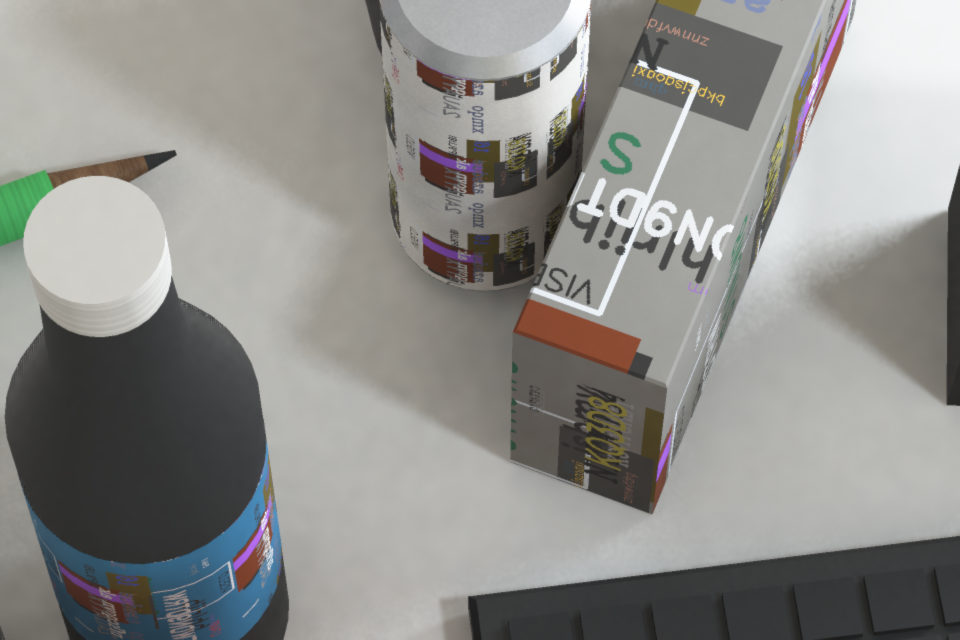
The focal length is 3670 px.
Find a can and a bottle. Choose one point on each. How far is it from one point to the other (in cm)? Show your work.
Can: pixel (483, 131), depth ≈ 93.0 cm
Bottle: pixel (140, 435), depth ≈ 82.5 cm
Gap across the image ≈ 10.7 cm
Depth gap = 93.0 - 82.5 = 10.5 cm
Straight-line distance = √(gap across the image² + depth gap²) = √(10.7² + 10.5²) = 15.0 cm
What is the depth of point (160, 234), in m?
0.775
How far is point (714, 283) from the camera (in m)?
0.937
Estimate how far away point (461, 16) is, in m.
0.907
